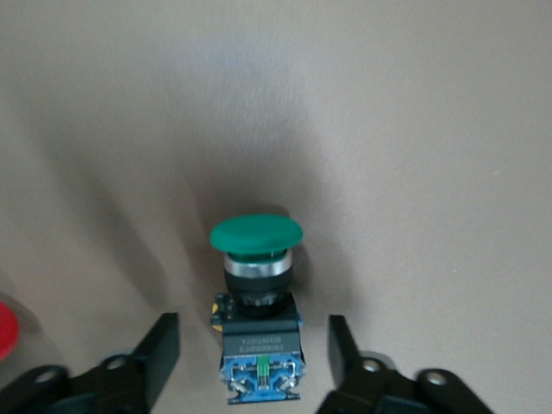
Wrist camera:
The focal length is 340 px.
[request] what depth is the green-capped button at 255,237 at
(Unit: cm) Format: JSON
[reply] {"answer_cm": 13.3}
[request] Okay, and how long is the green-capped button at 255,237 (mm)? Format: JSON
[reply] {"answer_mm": 37}
